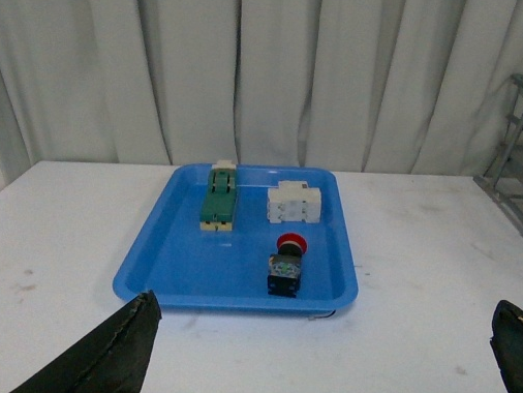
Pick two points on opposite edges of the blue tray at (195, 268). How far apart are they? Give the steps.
Actual size ≈ 26.1 cm
Opposite edges: (140, 233), (348, 243)
Size in the image = √((348 - 140)² + (243 - 233)²) = 208 px
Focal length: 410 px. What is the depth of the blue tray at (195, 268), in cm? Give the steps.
Depth = focal length · actual size / size in the image = 410 · 26.1 / 208 = 51.4 cm
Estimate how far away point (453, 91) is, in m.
0.65
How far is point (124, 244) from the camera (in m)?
0.55
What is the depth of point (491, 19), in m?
0.58
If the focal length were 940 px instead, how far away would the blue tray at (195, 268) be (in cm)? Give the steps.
Depth = focal length · actual size / size in the image = 940 · 26.1 / 208 = 118.0 cm
